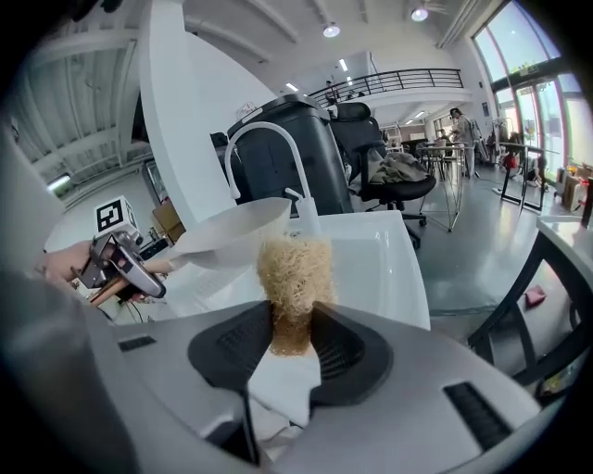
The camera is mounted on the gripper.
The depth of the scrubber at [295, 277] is 9.3 cm.
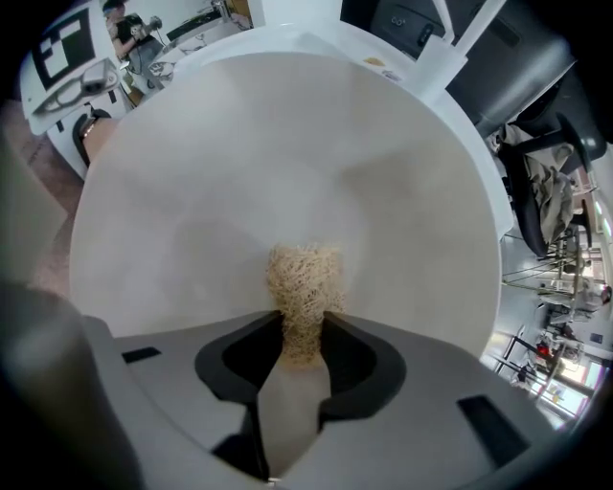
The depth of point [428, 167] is 12.9 cm.
